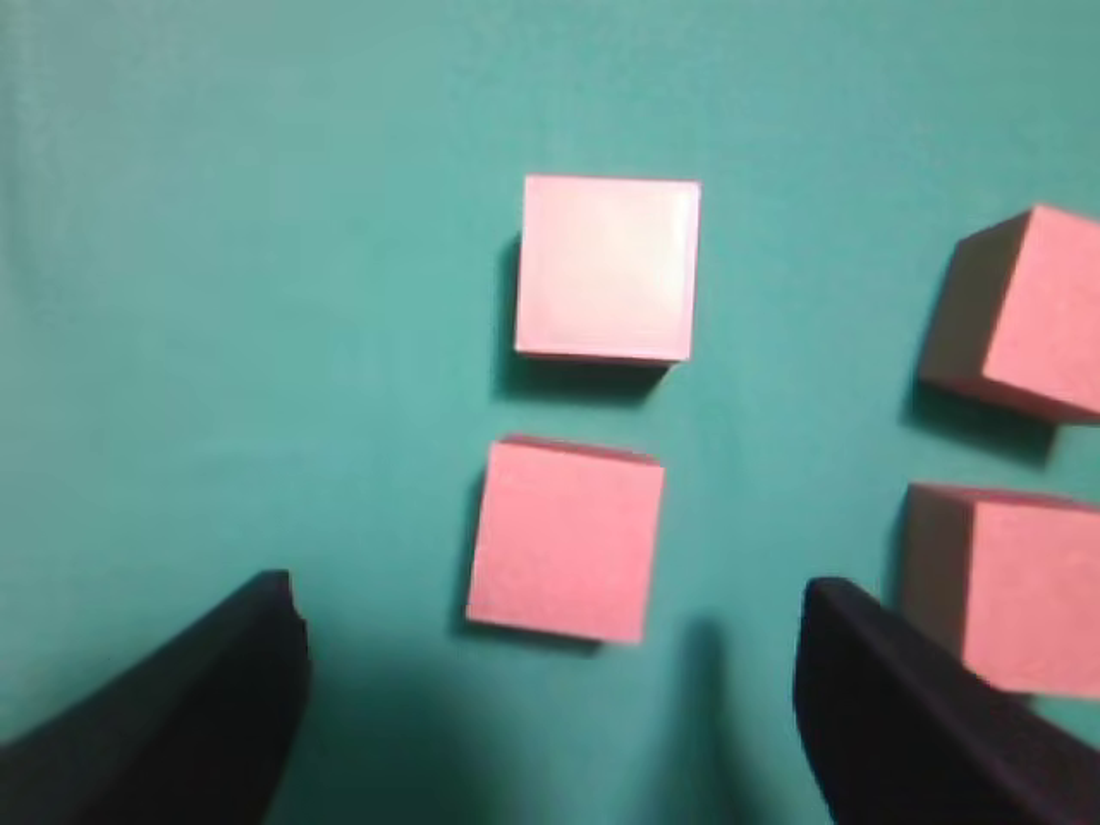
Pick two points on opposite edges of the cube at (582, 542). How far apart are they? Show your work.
Actual size ≈ 3.1 cm
Opposite edges: (476, 527), (653, 552)
Size in the image = √((653 − 476)² + (552 − 527)²) = 179 px
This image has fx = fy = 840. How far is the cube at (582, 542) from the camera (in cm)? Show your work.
Distance = focal length × actual size ÷ size in the image = 840 × 3.1 ÷ 179 = 14.5 cm
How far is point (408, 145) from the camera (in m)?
0.183
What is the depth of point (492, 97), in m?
0.183
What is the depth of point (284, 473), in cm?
18.2
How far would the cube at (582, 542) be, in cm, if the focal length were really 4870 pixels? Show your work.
Distance = focal length × actual size ÷ size in the image = 4870 × 3.1 ÷ 179 = 84.3 cm
